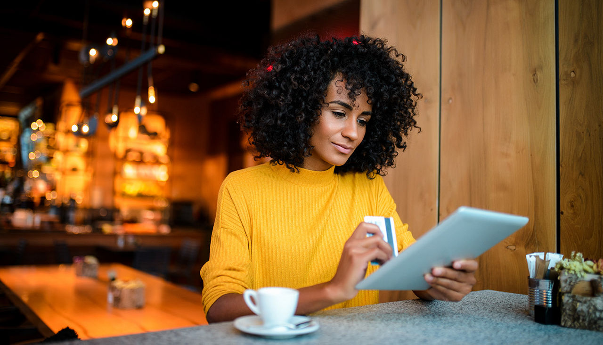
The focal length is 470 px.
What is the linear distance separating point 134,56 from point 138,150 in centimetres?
313

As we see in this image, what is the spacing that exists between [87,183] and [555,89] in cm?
1006

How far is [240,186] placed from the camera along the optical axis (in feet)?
5.12

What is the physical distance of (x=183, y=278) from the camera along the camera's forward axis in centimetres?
814

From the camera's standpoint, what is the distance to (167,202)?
10.8 metres

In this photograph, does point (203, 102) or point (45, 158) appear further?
point (203, 102)

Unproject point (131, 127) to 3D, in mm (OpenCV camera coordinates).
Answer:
(-3618, -966, 9914)

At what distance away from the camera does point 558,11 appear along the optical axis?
1.77 meters

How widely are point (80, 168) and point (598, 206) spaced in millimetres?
10304

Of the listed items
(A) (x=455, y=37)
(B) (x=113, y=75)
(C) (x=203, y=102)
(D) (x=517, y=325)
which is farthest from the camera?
(C) (x=203, y=102)

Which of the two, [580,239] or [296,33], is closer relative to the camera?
[580,239]

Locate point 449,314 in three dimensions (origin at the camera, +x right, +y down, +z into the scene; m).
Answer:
(0.39, 0.38, 1.24)

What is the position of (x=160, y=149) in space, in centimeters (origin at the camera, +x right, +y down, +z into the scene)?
(-326, -54, 1083)

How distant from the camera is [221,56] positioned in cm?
746

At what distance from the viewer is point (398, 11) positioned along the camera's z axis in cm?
252

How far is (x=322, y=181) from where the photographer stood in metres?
1.71

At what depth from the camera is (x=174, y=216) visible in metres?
10.7

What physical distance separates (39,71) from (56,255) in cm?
446

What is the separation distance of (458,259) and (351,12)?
7.82ft

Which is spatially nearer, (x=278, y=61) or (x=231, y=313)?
(x=231, y=313)

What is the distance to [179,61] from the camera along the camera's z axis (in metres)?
7.97

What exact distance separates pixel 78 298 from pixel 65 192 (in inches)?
300

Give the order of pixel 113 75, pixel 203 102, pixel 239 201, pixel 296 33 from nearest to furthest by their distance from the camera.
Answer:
1. pixel 239 201
2. pixel 296 33
3. pixel 113 75
4. pixel 203 102
